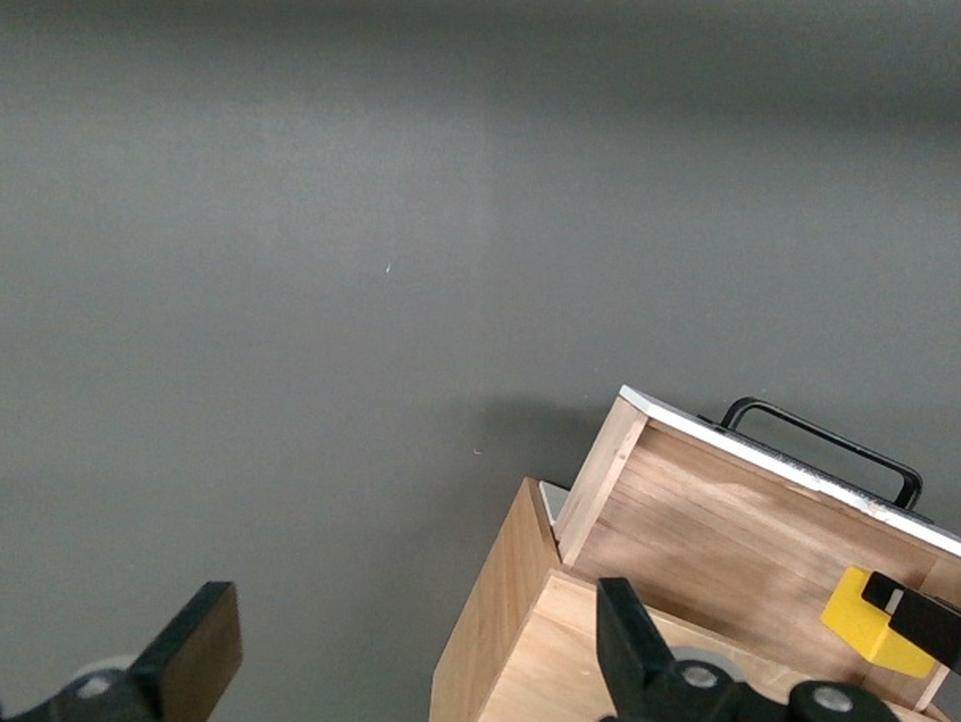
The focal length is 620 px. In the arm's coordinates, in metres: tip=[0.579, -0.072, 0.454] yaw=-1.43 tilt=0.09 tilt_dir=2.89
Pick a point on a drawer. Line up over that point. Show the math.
Drawer: pixel (739, 524)
Going straight down, the gripper lands at: (464, 371)
Error right in the picture ~ 0.233 m
Error up in the picture ~ -0.115 m
Picture right, in the arm's axes = (cos(yaw), sin(yaw)) = (cos(-1.43), sin(-1.43)) = (0.140, -0.990)
Picture up, in the arm's axes = (-sin(yaw), cos(yaw)) = (0.990, 0.140)
Move = error right * picture right + error up * picture up = 0.233 * (0.140, -0.990) + (-0.115) * (0.990, 0.140) = (-0.081, -0.247) m
Goal = tip + move = (0.579, -0.072) + (-0.081, -0.247) = (0.498, -0.319) m
Distance to move = sqrt((-0.081)**2 + (-0.247)**2) = 0.260 m
Lined up to begin with (within 0.02 m)? 0.260 >= 0.02, so no
